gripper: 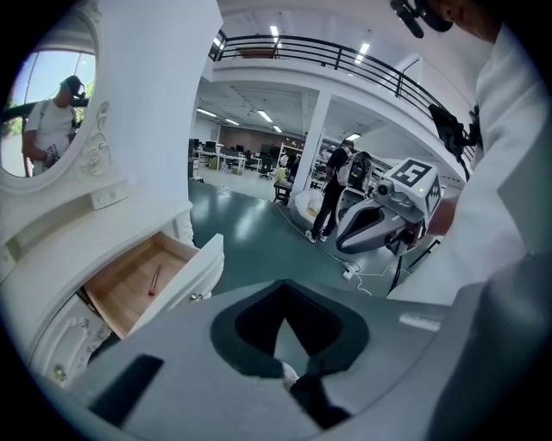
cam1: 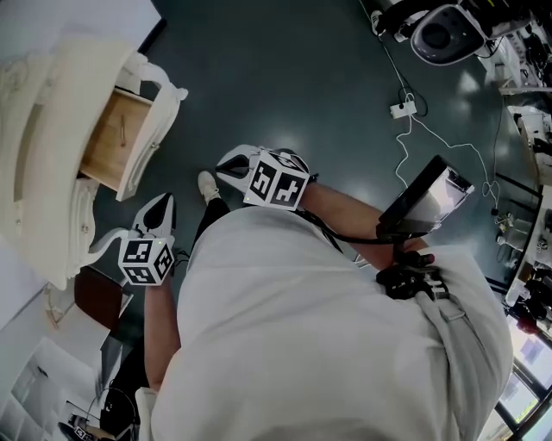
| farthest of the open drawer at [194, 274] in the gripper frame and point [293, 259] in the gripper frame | point [293, 259] in the gripper frame |
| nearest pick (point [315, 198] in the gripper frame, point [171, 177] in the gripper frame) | point [171, 177] in the gripper frame |
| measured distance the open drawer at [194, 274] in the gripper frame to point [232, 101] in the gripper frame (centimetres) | 574 |
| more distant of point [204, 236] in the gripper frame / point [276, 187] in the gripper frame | point [276, 187] in the gripper frame |
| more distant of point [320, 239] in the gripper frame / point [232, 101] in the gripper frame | point [232, 101] in the gripper frame |
